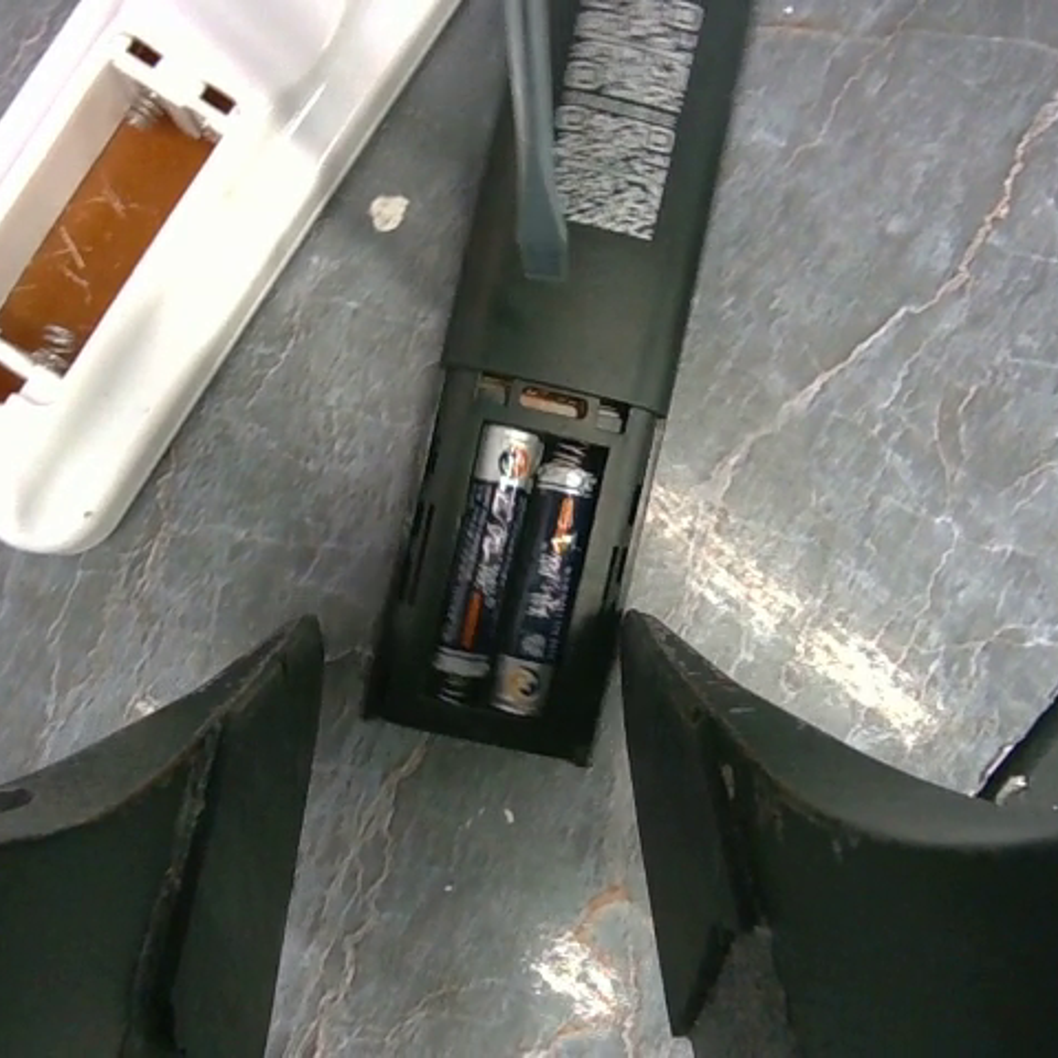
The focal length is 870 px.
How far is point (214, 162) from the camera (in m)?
0.133
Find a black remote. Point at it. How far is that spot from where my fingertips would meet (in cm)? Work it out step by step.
Where the fingertips would meet: at (469, 644), depth ≈ 14.9 cm
Black remote: at (569, 287), depth ≈ 14.1 cm
Ahead = object depth - fingertip depth = 14.1 - 14.9 = -0.8 cm
Right of the fingertips ≈ 1.6 cm
Down from the fingertips ≈ -5.9 cm
Total distance = √(ahead² + right² + down²) = √((-0.8)² + 1.6² + (-5.9)²) = 6.2 cm
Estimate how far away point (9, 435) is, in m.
0.130
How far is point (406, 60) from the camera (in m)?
0.145
